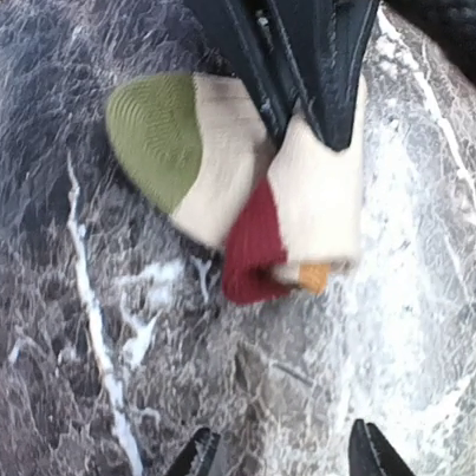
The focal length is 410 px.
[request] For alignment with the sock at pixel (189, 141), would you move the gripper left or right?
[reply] Going by the photo, left.
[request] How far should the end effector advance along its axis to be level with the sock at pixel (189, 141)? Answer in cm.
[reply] 9.5 centimetres forward.
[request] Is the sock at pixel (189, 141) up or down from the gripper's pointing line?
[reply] You'd move up.
